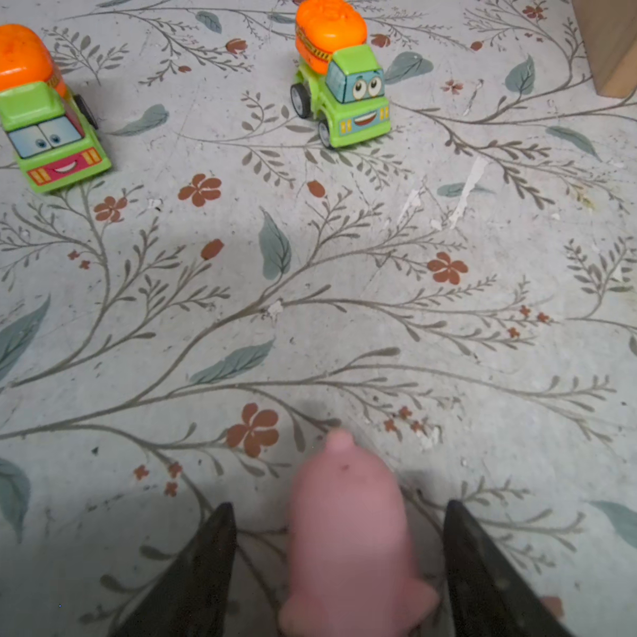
How far does the boxy green car at (339, 98) lie from the point of view of this shot?
14.1 centimeters
what sideways move puts the gripper in line with the pink pig at (361, 593)?
0.5 centimeters right
the move, not forward, that aims the claw at the boxy green car at (339, 98)?
0.2 centimeters right, 9.7 centimeters up
